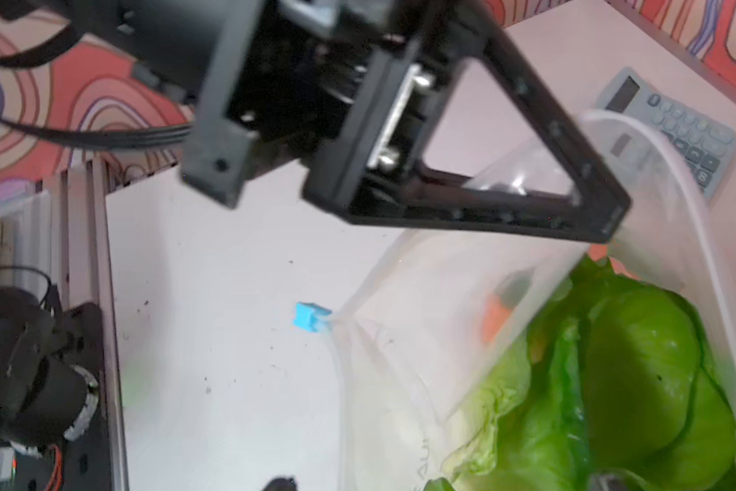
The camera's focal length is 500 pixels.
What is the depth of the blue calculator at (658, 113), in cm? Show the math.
Actual size ≈ 14.9 cm
Opposite edges: (615, 77), (726, 171)
Size in the image = √((726 - 615)² + (171 - 77)²) = 145 px
Distance from the camera = focal length · actual size / size in the image = 500 · 14.9 / 145 = 51.4 cm
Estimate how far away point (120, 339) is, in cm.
48.3
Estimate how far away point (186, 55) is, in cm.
12.4
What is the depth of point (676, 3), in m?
0.664
